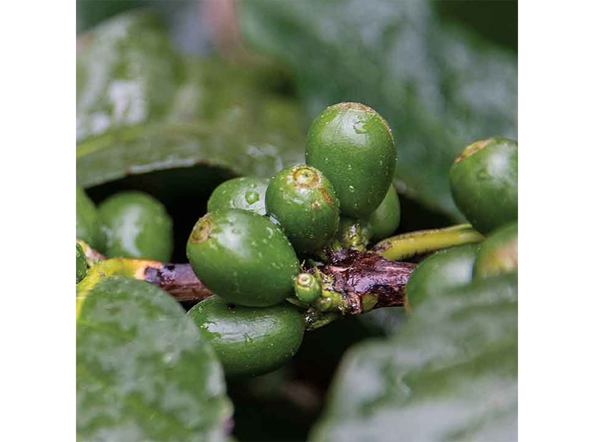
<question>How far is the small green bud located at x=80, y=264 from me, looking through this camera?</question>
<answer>163 millimetres.</answer>
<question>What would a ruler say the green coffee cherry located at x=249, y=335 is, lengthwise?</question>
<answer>14 millimetres.</answer>
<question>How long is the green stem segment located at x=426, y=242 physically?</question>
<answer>14 millimetres.</answer>
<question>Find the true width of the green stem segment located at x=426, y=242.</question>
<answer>3 millimetres.</answer>
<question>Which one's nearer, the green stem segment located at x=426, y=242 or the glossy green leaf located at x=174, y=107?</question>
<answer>The green stem segment.</answer>
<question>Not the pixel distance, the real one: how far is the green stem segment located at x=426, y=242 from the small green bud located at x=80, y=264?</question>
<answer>46 millimetres.</answer>
